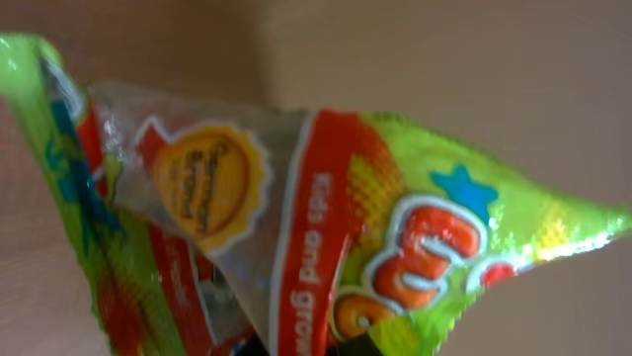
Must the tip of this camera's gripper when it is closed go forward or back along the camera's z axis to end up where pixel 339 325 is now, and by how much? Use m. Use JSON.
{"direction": "back", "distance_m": 0.029}

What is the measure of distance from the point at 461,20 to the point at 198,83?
13.09 inches

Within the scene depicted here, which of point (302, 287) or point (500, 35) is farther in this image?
point (500, 35)

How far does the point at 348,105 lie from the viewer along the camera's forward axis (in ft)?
1.55

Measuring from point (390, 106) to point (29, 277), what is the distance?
1.362 ft

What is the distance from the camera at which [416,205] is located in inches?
2.52

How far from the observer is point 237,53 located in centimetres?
46.0

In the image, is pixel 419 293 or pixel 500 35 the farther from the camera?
pixel 500 35

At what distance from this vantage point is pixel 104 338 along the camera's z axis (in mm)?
251

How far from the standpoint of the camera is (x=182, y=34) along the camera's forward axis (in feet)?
1.22

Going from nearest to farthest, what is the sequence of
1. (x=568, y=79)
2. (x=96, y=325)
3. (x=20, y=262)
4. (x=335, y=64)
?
(x=20, y=262), (x=96, y=325), (x=568, y=79), (x=335, y=64)

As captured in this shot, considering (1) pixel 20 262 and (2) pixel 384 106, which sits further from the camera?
(2) pixel 384 106

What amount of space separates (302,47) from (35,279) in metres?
0.42

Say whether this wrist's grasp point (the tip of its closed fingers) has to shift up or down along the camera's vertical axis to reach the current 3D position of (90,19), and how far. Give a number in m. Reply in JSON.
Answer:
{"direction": "up", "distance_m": 0.173}

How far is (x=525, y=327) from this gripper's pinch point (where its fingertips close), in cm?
41.2

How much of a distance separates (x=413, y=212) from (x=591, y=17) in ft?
1.42

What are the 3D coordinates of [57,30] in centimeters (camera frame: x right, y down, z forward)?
(-20.4, -11.7, 25.4)

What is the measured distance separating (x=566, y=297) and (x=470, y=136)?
0.696ft

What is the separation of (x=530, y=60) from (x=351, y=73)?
22.1 centimetres

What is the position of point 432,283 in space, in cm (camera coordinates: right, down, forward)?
(2.4, 2.2, 6.5)

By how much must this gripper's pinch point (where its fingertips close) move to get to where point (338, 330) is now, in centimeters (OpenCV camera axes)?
(0.5, -0.4, -3.0)

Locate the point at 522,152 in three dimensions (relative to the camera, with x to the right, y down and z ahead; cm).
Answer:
(25.6, -2.9, 38.8)

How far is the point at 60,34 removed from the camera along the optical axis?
10.06 inches

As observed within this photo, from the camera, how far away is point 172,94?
1.136 ft

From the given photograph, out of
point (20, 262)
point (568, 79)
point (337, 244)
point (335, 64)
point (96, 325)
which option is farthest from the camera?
point (335, 64)

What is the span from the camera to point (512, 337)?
38.9 cm

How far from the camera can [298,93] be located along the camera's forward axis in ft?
1.65
